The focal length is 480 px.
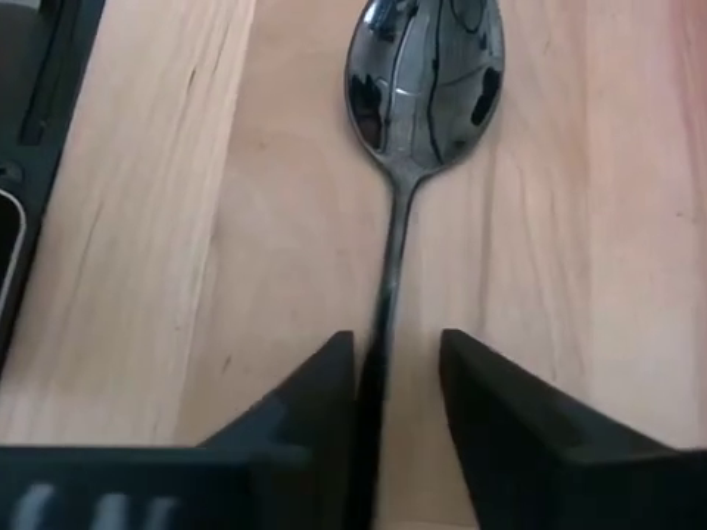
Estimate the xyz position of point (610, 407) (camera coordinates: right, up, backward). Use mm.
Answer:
(58, -32, -107)

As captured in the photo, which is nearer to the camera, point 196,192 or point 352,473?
point 352,473

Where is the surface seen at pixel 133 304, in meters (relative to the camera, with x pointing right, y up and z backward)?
(-0.055, -0.010, -0.117)

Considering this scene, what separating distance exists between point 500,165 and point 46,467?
0.372 feet

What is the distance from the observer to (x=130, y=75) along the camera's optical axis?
13.3cm

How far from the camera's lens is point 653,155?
0.399 feet

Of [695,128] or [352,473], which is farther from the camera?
[695,128]

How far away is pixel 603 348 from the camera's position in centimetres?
11.1

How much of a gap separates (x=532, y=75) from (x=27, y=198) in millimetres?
138

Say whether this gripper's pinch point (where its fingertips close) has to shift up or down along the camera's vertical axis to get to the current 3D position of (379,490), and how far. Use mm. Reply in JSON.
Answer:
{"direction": "down", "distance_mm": 29}

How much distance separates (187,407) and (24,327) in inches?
1.90

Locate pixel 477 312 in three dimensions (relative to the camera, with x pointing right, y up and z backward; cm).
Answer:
(2.9, -1.1, -11.2)

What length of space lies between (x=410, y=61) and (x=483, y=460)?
8.8 centimetres

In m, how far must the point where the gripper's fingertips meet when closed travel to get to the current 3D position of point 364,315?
0.010

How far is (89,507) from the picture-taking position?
35 mm

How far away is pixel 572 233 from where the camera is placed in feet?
0.385

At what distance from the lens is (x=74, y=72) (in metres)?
0.132

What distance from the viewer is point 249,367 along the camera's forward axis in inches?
4.25

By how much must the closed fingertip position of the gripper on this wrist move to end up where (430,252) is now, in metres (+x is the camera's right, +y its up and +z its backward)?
(0.009, 0.022, -0.006)

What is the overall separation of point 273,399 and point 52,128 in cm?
10.7

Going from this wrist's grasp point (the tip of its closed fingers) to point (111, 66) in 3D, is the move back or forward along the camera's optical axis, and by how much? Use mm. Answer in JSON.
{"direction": "forward", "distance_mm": 25}

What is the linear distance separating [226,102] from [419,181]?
2.32 inches

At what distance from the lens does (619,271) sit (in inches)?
4.52

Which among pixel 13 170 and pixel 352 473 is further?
pixel 13 170

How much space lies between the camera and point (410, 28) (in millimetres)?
113
